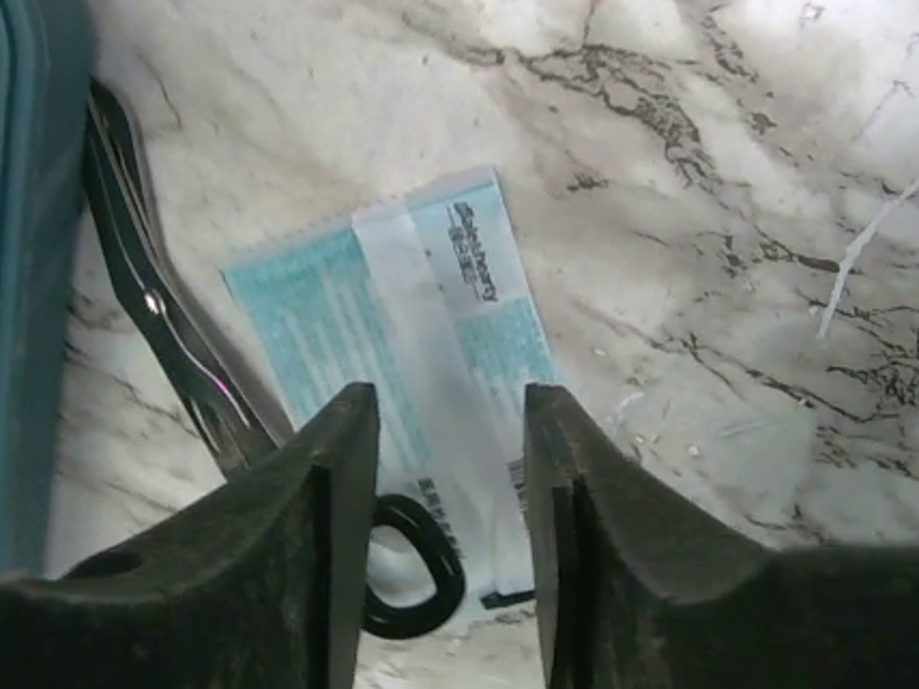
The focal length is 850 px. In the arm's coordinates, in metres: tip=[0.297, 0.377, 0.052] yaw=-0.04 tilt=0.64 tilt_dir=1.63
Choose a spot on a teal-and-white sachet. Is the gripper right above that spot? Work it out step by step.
Teal-and-white sachet: at (409, 331)
Where the gripper would land: (465, 341)
Offset right in the image ≈ -0.012 m
Offset up in the image ≈ 0.002 m
Image right, in the arm's axes = (cos(yaw), sin(yaw)) = (cos(-0.04), sin(-0.04)) = (0.999, -0.040)
Image up, in the arm's axes = (-sin(yaw), cos(yaw)) = (0.040, 0.999)
Move = offset right * image right + offset up * image up = -0.012 * (0.999, -0.040) + 0.002 * (0.040, 0.999) = (-0.012, 0.002) m
Target = tip + move = (0.297, 0.377) + (-0.012, 0.002) = (0.285, 0.379) m
Length of the move = sqrt((-0.012)^2 + 0.002^2) = 0.012 m
Lined up (within 0.02 m)? 0.012 < 0.02, so yes
